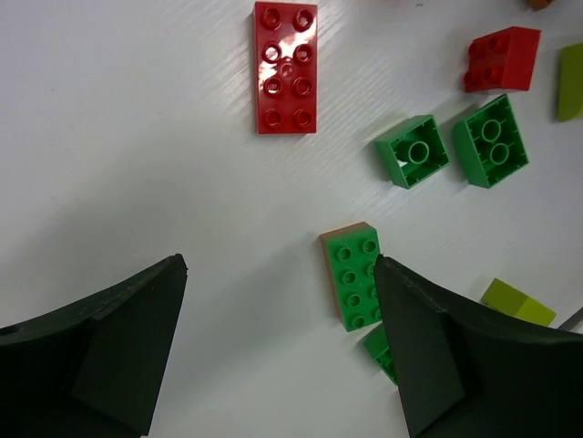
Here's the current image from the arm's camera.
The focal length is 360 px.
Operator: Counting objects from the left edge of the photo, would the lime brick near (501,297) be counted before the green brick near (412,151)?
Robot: No.
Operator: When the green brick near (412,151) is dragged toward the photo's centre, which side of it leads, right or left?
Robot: Left.
